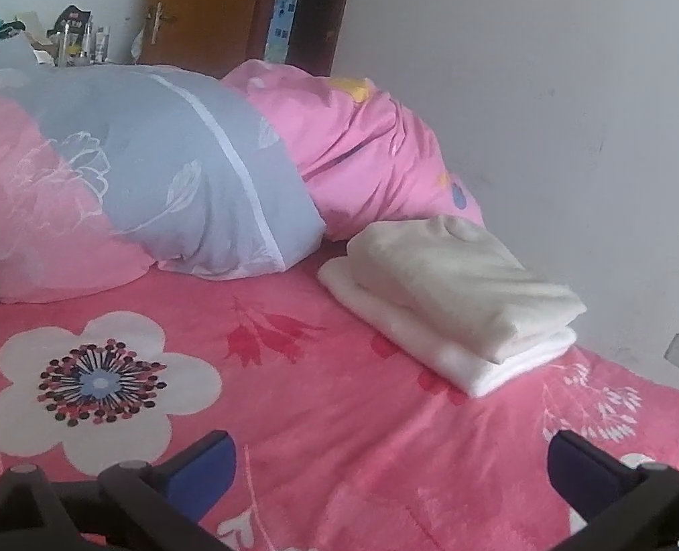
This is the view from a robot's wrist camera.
[request] Find the distance between the bedspread @ column 321, row 398 and the camera.
[reply] roughly 495 mm
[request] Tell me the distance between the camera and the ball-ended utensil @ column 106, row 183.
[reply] not in the image
[request] The point at column 149, row 203 — depth?
[reply] roughly 532 mm
